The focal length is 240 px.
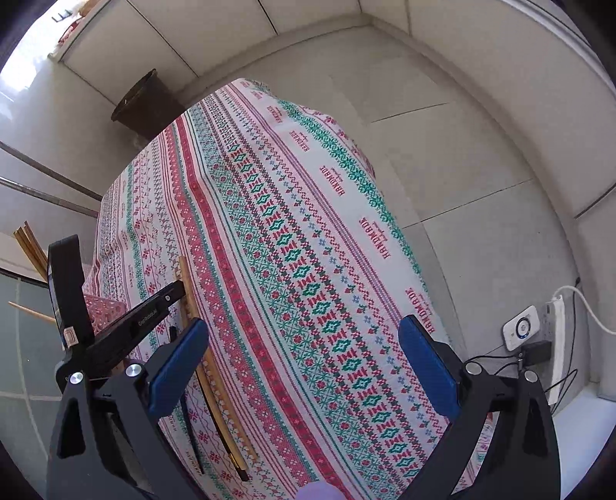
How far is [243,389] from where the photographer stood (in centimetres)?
19.6

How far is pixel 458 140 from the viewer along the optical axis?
0.447 m

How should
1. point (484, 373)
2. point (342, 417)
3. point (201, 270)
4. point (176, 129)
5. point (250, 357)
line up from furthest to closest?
point (176, 129)
point (201, 270)
point (250, 357)
point (342, 417)
point (484, 373)

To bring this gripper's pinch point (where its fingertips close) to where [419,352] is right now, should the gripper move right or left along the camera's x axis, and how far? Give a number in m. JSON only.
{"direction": "right", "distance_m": 0.048}

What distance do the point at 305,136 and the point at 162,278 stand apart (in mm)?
250

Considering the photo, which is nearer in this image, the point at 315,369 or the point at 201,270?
the point at 315,369

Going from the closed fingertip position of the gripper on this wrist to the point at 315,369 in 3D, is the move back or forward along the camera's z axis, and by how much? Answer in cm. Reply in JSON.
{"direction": "forward", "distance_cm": 5.2}

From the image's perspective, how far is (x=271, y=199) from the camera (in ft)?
0.788

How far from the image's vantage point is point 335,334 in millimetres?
186

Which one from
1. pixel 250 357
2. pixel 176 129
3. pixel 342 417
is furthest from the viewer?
pixel 176 129

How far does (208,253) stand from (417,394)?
0.247 meters

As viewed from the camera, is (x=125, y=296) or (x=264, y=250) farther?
(x=125, y=296)

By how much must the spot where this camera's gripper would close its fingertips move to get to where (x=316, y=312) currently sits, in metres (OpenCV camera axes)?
(0.010, 0.012, 0.066)

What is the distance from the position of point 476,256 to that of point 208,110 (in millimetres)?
569

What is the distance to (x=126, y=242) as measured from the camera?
1.045ft

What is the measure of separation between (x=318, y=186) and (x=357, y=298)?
113 mm

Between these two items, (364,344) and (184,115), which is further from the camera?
(184,115)

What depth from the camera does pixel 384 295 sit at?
17.9 cm

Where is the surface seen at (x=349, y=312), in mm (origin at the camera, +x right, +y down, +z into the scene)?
(37, 48, 186)

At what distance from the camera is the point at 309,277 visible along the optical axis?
0.668ft

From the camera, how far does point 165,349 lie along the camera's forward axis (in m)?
0.080

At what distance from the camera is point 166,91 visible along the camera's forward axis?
2.155ft

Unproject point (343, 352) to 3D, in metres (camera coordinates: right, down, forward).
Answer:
(0.032, 0.079, 0.178)

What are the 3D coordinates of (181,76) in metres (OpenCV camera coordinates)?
(-0.557, -0.809, 0.743)

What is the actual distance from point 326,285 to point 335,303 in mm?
17

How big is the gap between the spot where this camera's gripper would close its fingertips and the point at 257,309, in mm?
96

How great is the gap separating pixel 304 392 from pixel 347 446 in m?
0.066
